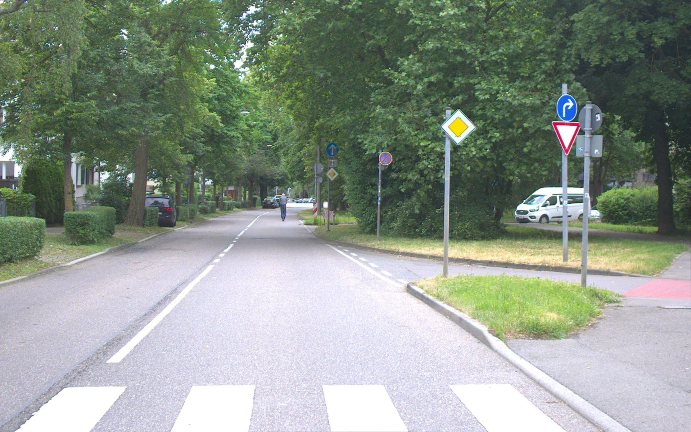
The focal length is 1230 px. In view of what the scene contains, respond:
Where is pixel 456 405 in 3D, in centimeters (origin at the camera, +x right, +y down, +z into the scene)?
(84, 142, 913)

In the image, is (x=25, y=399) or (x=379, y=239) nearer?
(x=25, y=399)

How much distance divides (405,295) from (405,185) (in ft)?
77.1

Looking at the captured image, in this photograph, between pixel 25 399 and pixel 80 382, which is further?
pixel 80 382

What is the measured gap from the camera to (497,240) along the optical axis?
36190 millimetres

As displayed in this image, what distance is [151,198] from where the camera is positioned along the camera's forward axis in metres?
50.9

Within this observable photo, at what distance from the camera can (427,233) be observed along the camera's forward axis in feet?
134

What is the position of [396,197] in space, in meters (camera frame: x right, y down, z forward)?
(1.88, -0.48, 43.63)

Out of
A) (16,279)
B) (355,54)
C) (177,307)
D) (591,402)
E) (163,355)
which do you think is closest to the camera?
(591,402)

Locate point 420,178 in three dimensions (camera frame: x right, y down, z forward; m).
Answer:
(2.51, -1.08, 40.05)

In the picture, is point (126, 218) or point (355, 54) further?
point (355, 54)

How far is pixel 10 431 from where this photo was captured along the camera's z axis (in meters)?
8.01

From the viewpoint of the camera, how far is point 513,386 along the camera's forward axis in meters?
10.0

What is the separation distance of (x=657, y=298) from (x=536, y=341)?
23.1 ft

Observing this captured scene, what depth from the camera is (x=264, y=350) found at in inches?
479

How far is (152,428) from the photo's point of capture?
8.19 meters

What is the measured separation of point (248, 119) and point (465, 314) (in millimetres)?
60149

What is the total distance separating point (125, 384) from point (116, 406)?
109 centimetres

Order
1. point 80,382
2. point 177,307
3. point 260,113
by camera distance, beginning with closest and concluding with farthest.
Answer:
point 80,382 → point 177,307 → point 260,113

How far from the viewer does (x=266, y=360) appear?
37.7ft

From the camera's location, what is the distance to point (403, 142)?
42037 mm

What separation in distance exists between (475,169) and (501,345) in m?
26.3

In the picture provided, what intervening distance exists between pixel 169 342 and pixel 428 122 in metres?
27.5
